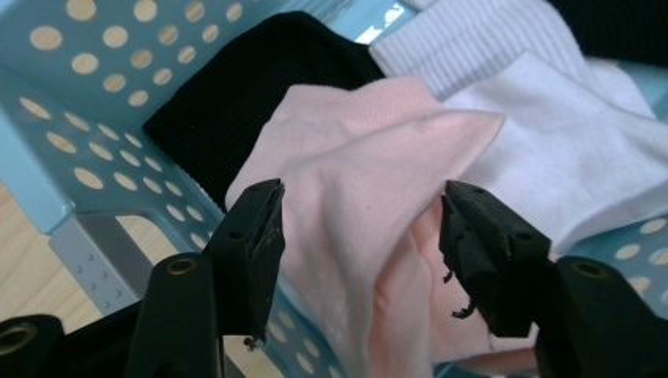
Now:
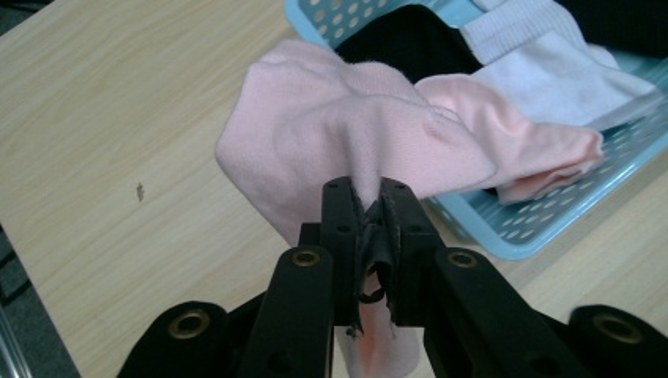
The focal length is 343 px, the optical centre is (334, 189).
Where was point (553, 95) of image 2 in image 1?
[536, 166]
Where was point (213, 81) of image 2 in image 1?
out of view
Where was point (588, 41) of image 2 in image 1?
[588, 55]
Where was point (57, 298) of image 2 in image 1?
out of view
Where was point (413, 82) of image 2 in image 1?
hidden
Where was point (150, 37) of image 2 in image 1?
out of view
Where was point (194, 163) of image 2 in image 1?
out of view
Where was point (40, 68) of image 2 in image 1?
out of view
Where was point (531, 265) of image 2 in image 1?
out of view
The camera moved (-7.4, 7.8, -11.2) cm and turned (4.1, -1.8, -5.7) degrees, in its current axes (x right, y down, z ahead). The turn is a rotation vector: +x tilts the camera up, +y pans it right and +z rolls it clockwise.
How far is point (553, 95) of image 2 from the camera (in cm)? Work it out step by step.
Match in image 1: (536, 166)
Lens distortion: small
Corrected for the turn = (536, 166) rotated by (-4.1, 1.8, 5.7) degrees = (551, 211)
Parallax in y = 211 − 95 = 116 px
Pixels from centre = 211 − 189 = 22 px
Depth = (focal length × move down − pixels from centre × move ahead) / parallax = (343 × 7.8 − 22 × (-11.2)) / 116 = (2675.4 − (-246.4)) / 116 = 2921.8 / 116 = 25.2 cm
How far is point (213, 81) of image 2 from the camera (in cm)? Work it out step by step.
Match in image 1: out of view, so can't triangulate
Estimated depth ≈ 30.1 cm
